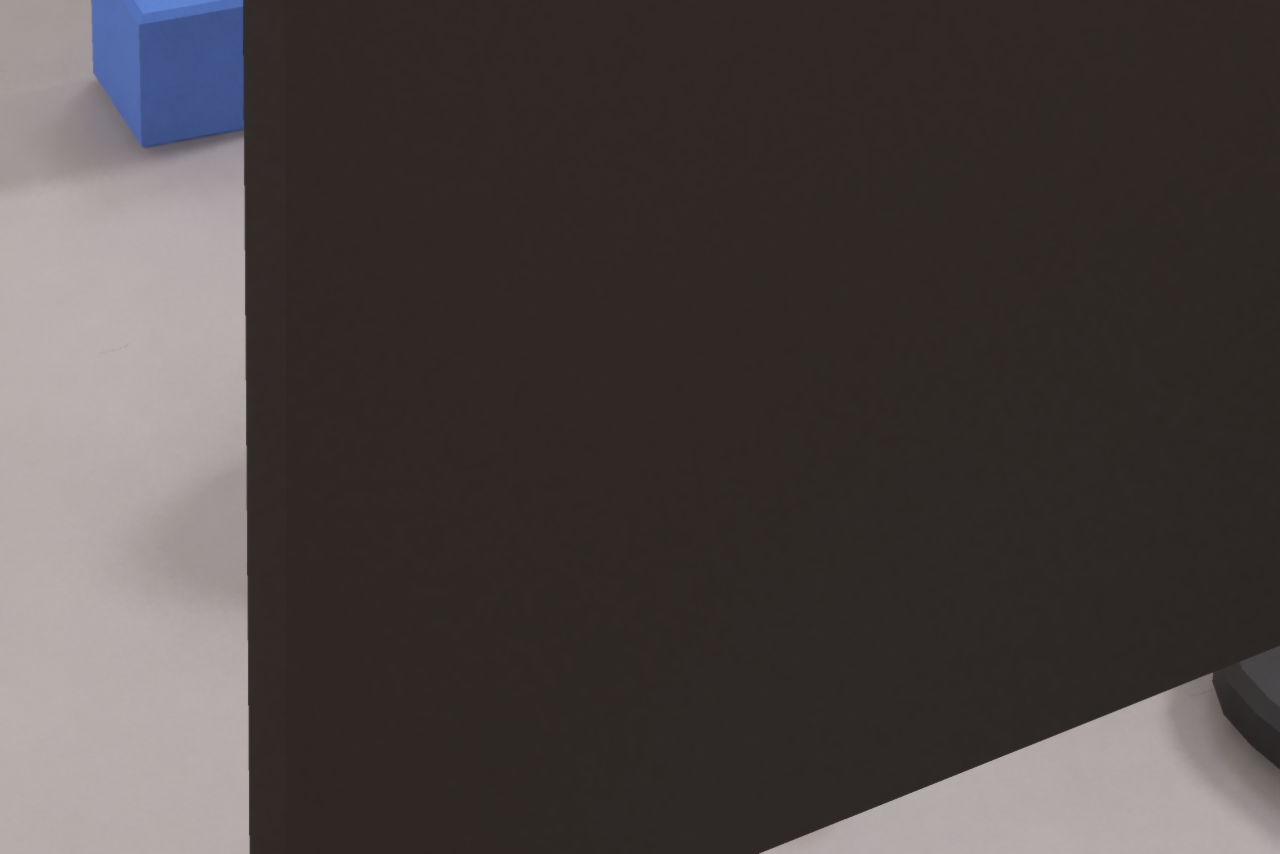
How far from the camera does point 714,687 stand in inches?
22.75

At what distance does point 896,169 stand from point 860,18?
0.021m

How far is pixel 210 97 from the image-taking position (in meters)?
0.877

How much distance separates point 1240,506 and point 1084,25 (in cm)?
8.1

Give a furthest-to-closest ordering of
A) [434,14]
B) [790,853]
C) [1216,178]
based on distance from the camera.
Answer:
[790,853], [1216,178], [434,14]

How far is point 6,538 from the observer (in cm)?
78.4

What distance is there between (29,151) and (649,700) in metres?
0.330

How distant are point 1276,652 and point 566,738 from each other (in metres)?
0.213

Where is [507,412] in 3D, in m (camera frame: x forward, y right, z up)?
(0.538, -0.014, 0.002)

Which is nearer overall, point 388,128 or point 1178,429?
point 388,128

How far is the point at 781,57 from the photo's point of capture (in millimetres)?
535

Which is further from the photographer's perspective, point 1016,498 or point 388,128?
point 1016,498

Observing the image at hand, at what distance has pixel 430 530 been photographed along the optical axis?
540mm

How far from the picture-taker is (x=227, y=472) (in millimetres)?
801

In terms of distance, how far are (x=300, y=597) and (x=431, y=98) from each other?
5.7cm

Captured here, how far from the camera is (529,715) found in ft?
1.846

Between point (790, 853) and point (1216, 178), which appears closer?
point (1216, 178)

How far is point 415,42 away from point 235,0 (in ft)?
1.209

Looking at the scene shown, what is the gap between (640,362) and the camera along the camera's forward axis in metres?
0.545

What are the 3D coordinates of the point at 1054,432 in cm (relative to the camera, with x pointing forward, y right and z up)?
(58.9, 4.7, -0.1)

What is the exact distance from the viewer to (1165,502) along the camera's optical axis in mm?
607

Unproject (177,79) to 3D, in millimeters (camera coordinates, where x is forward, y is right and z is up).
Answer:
(872, -78, 58)

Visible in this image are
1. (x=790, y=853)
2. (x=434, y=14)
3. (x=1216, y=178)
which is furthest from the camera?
(x=790, y=853)
